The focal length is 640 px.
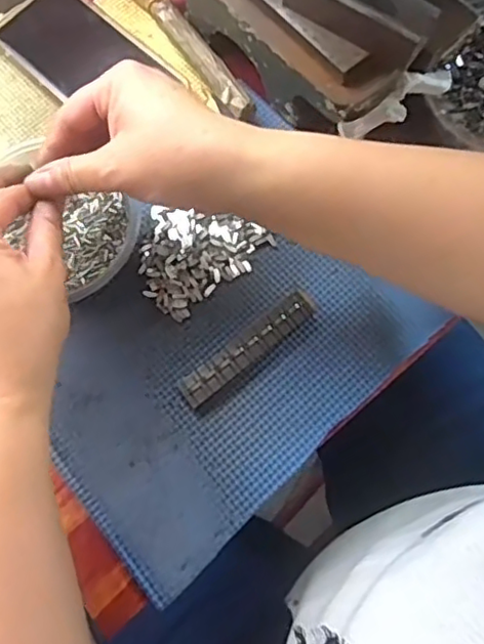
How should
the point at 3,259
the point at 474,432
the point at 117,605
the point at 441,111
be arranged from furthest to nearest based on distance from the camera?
1. the point at 474,432
2. the point at 441,111
3. the point at 117,605
4. the point at 3,259

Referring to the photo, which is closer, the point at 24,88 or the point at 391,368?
the point at 391,368

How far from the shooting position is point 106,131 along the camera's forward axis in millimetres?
322

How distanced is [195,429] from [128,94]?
209 mm

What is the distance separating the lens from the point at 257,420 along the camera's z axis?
1.351 feet

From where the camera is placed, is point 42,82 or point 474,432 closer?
point 42,82

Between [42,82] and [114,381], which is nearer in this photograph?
[114,381]

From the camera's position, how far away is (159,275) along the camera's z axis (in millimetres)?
427

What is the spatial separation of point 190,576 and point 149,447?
7.8 centimetres

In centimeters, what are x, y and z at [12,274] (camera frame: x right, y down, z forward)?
(-11.0, -2.3, 29.7)

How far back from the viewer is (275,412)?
41.4 centimetres

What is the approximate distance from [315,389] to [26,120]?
29.0cm

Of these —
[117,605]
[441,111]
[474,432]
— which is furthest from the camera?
[474,432]

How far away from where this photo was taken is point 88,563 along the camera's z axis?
0.393 meters

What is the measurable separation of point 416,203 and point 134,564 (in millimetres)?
262

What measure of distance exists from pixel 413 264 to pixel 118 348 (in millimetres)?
195

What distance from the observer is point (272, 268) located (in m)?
0.432

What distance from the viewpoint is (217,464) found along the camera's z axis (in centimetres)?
40.2

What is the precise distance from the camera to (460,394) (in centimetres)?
60.1

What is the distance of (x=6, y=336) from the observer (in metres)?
0.294

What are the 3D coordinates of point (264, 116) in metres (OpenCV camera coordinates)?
(0.016, -0.154, 0.467)

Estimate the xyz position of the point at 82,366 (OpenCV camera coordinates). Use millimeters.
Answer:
(-104, 28, 411)

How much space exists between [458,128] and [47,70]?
11.85 inches
